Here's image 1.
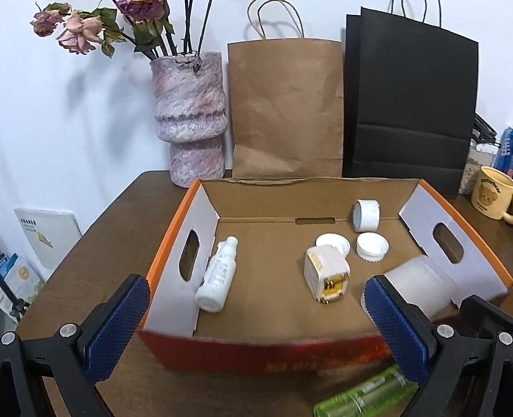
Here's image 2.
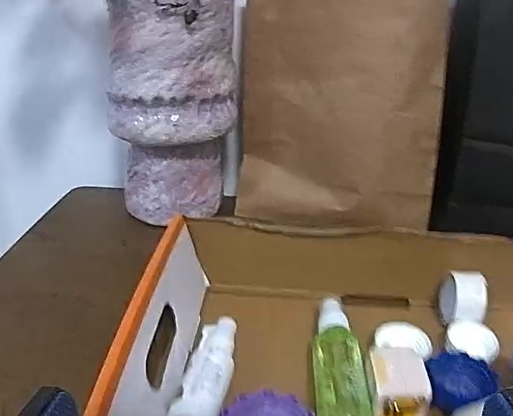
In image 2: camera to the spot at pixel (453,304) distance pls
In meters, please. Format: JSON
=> {"value_m": 0.335}
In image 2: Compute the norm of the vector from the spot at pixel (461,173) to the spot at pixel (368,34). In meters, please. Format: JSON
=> {"value_m": 0.159}
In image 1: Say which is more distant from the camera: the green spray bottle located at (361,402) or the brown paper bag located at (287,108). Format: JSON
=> {"value": "brown paper bag"}
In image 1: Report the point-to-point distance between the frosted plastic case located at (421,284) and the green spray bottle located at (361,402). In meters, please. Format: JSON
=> {"value_m": 0.126}
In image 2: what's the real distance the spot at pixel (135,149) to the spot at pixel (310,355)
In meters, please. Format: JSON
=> {"value_m": 0.269}
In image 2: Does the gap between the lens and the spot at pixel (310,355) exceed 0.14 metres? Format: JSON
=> {"value": true}
